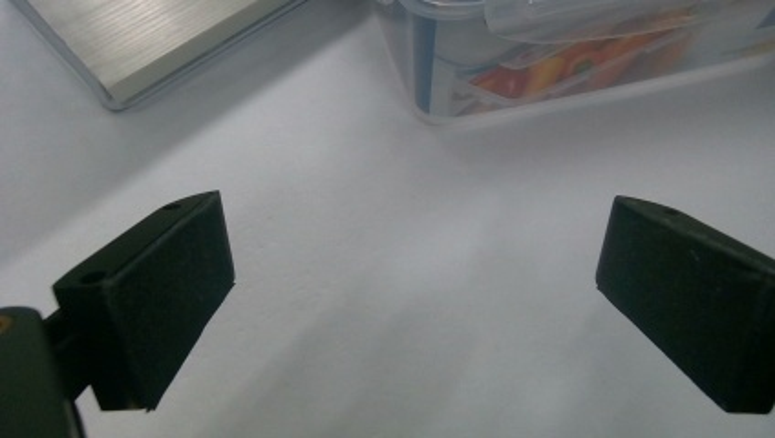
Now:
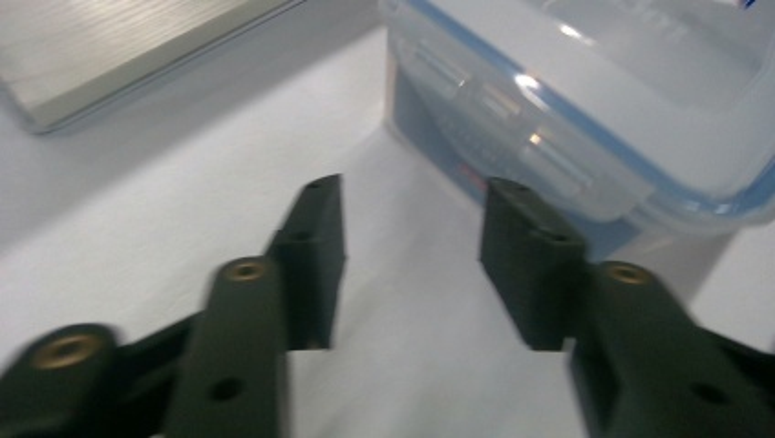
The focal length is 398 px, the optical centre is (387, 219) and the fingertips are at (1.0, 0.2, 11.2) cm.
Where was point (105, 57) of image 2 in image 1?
[166, 41]
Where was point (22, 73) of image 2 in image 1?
[101, 60]
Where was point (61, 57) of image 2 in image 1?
[131, 44]
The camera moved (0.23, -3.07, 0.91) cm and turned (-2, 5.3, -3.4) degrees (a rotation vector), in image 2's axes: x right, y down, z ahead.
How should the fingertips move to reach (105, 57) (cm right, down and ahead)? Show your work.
Same point in image 1: (166, 41)
Lens distortion: small
Corrected for the turn = (166, 41) rotated by (2, -5.3, 3.4) degrees = (123, -2)
Disparity in y = -2 - 57 = -59 px
Pixels from centre = -2 - 219 = -221 px
Depth = (focal length * move down - pixels from centre * move ahead) / disparity = (398 * (-3.07) - (-221) * 0.91) / (-59) = (-1221.86 - (-201.11)) / (-59) = -1020.75 / (-59) = 17.3 cm
Right of the camera: about -12.4 cm
Down from the camera: about -7.1 cm
Offset = (right, down, depth) - fingertips = (-12.4, -7.1, 17.3) - (1.0, 0.2, 11.2) = (-13.4, -7.3, 6.1) cm
If I closed now, would that point be between the fingertips? no
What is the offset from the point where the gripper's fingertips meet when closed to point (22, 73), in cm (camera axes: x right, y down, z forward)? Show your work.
Same point in image 1: (101, 60)
Lens distortion: small
Corrected for the turn = (101, 60) rotated by (2, -5.3, 3.4) degrees = (47, 11)
Disparity in y = 11 - 73 = -62 px
Pixels from centre = 11 - 219 = -208 px
Depth = (focal length * move down - pixels from centre * move ahead) / disparity = (398 * (-3.07) - (-208) * 0.91) / (-62) = (-1221.86 - (-189.28)) / (-62) = -1032.58 / (-62) = 16.7 cm
Right of the camera = (x - centre x) * depth / focal length = (22 - 387) * 16.7 / 398 = -15.3 cm
Down from the camera = (y - centre y) * depth / focal length = (73 - 219) * 16.7 / 398 = -6.1 cm
Offset = (right, down, depth) - fingertips = (-15.3, -6.1, 16.7) - (1.0, 0.2, 11.2) = (-16.3, -6.3, 5.5) cm
If I closed now, would that point be between the fingertips? no
